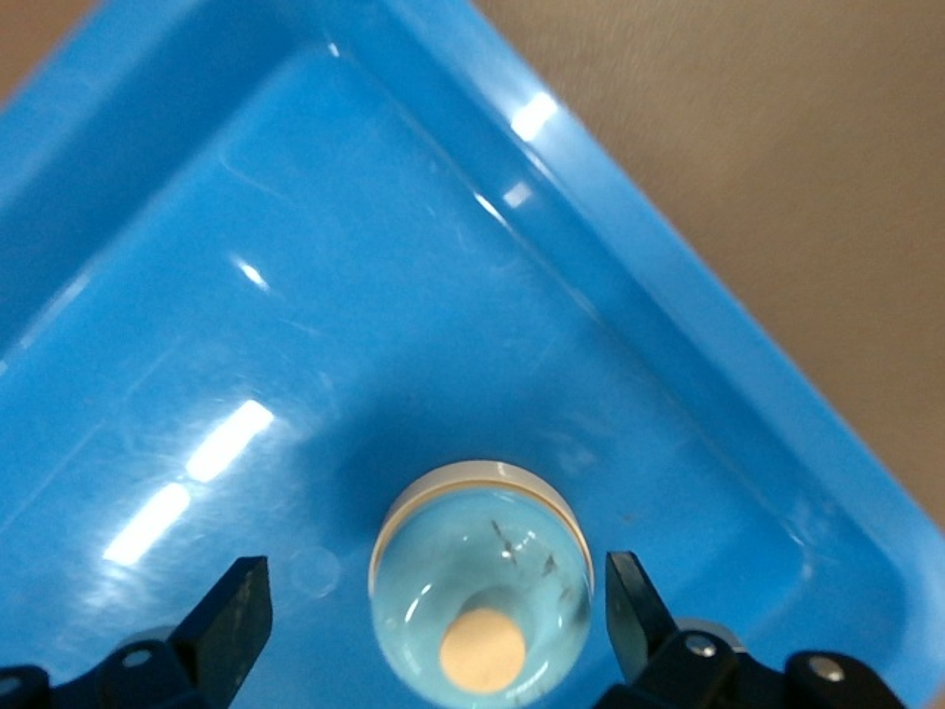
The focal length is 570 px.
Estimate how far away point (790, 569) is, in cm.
17.3
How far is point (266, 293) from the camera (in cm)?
16.5
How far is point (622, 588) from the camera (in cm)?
13.0
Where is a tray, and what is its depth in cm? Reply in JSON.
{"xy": [297, 296], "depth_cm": 16.5}
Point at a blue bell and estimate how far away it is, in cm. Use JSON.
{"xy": [480, 584], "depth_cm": 13.7}
